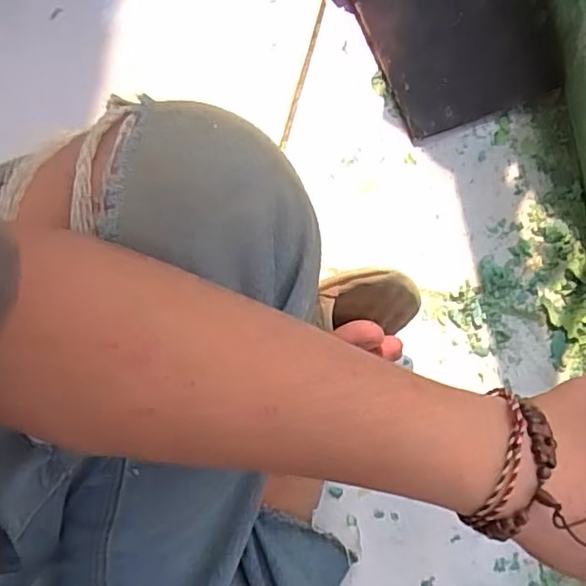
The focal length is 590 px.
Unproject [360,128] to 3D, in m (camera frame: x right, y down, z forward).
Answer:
(0.056, -0.136, 0.486)

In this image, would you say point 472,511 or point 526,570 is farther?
point 526,570

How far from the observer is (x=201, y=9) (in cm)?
59.8

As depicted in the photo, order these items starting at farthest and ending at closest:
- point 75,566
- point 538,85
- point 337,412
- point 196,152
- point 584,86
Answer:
point 538,85 > point 584,86 > point 75,566 > point 196,152 > point 337,412

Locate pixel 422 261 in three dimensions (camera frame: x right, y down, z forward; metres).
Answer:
(0.103, -0.025, 0.462)

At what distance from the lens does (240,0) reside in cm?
57.1

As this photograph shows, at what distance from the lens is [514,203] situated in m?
0.47

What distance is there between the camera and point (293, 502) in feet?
1.20

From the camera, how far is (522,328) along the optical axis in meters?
0.45

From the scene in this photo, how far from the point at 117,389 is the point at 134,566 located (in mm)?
143

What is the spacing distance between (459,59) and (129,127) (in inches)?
13.35

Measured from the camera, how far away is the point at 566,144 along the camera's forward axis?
1.566 ft

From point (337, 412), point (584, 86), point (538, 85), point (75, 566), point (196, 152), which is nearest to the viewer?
point (337, 412)

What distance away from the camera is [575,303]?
44.4cm

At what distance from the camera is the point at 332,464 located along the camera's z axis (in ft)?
0.75

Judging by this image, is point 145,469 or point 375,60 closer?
point 145,469

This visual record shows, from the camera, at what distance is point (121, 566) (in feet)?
1.02

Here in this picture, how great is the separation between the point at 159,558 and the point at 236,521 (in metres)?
0.04

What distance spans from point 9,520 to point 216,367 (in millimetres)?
145

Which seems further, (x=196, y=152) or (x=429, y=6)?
(x=429, y=6)

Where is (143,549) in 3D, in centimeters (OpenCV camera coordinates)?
(-7.3, 12.8, 31.0)

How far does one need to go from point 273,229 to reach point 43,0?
519mm

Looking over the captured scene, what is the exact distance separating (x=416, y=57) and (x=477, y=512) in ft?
1.32
